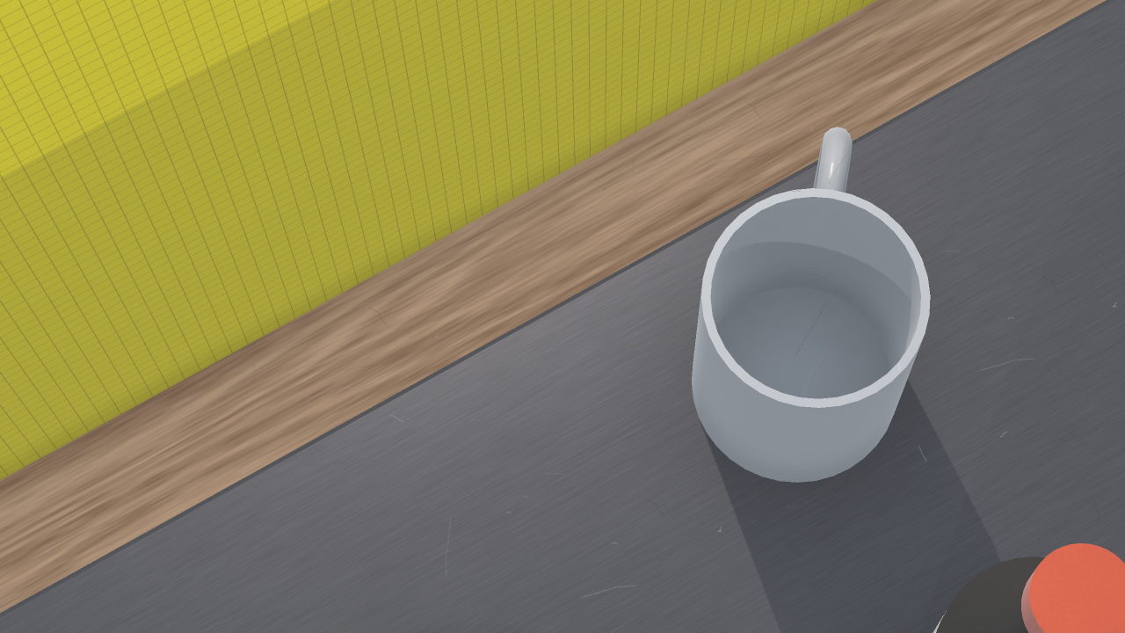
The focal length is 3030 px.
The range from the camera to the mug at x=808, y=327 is 1.10m.
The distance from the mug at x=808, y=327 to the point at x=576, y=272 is 0.82m.
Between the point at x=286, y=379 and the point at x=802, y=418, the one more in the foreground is the point at x=802, y=418.
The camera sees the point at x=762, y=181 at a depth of 1.93m.
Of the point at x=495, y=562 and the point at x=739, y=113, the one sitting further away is the point at x=739, y=113.
